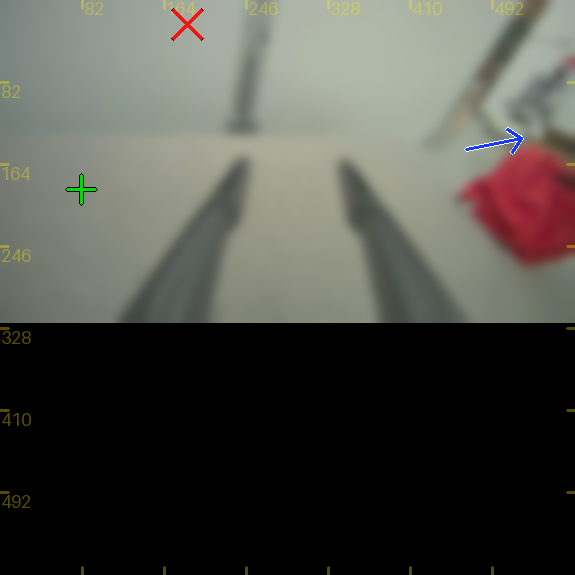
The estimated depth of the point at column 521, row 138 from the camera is 2.38 meters.
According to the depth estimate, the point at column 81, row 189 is 0.21 meters from the camera.
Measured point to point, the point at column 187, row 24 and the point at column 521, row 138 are 3.47 meters apart.
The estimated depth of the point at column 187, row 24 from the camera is 0.52 meters.
